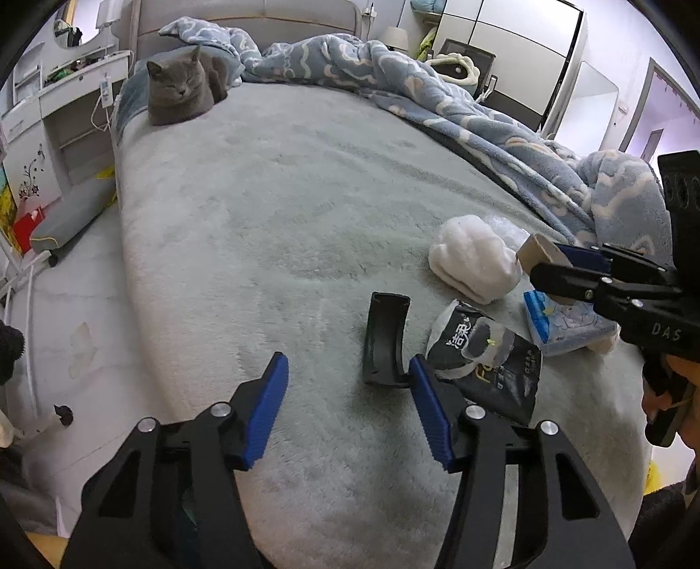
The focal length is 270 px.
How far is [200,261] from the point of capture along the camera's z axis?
167 mm

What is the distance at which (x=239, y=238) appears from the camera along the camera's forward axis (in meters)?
0.181

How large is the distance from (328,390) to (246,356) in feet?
0.154

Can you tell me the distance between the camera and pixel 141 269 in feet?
0.566

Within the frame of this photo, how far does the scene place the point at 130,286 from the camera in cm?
17.9

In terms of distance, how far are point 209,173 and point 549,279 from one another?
30.5 cm

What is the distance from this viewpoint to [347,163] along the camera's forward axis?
0.928 feet

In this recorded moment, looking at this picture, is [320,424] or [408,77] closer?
[320,424]

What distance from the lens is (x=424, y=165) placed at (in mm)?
329

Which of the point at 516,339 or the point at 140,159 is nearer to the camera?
the point at 516,339

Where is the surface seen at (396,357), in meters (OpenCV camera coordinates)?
(0.024, 0.033, 0.127)

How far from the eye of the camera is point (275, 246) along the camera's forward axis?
0.180m

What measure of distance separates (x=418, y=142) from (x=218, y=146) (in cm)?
32.8

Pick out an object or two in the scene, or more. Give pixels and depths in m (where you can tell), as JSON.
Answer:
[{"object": "grey cat", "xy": [182, 90], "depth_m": 0.294}, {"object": "floor", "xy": [57, 315]}, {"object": "white desk", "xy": [53, 114]}, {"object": "grey-green bed", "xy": [280, 197], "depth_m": 0.216}]

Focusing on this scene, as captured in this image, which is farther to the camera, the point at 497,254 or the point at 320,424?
the point at 497,254

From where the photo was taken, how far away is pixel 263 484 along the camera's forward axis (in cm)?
9.8

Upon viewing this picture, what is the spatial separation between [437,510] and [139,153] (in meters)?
0.516

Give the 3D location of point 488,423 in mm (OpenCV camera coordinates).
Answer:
(43, 40, 66)
